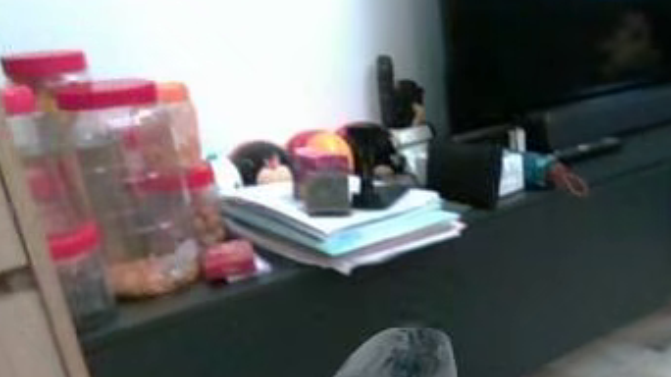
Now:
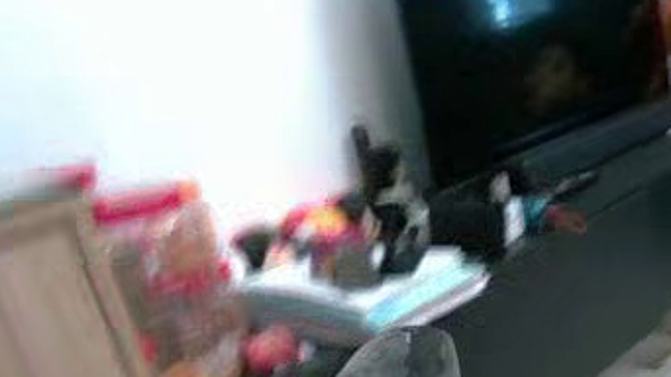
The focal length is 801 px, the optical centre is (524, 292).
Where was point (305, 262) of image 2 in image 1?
[291, 182]
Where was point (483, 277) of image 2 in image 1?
[460, 223]
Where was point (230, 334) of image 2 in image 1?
[194, 238]
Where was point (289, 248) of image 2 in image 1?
[284, 168]
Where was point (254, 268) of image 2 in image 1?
[244, 182]
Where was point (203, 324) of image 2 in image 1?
[162, 222]
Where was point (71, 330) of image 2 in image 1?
out of view
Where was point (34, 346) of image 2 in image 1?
out of view
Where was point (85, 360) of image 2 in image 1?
out of view
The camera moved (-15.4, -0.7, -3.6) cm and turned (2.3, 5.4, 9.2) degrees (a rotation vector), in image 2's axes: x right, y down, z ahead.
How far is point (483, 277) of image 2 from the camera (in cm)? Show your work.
In image 1: (460, 223)
Lens distortion: small
With the camera's turn undone = (460, 223) rotated by (-2.3, -5.4, -9.2) degrees = (376, 272)
Disparity in x = 376 - 483 = -107 px
Pixels from centre = 376 - 524 = -148 px
Depth = (focal length × move right - pixels from centre × move ahead) / disparity = (801 × (-15.4) - (-148) × (-3.6)) / (-107) = (-12335.4 - 532.8) / (-107) = -12868.2 / (-107) = 120.3 cm
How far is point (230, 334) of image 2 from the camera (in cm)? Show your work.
In image 1: (194, 238)
Lens distortion: small
With the camera's turn undone = (194, 238) rotated by (-2.3, -5.4, -9.2) degrees = (100, 330)
Disparity in x = 100 - 230 = -130 px
Pixels from centre = 100 - 524 = -424 px
Depth = (focal length × move right - pixels from centre × move ahead) / disparity = (801 × (-15.4) - (-424) × (-3.6)) / (-130) = (-12335.4 - 1526.4) / (-130) = -13861.8 / (-130) = 106.6 cm
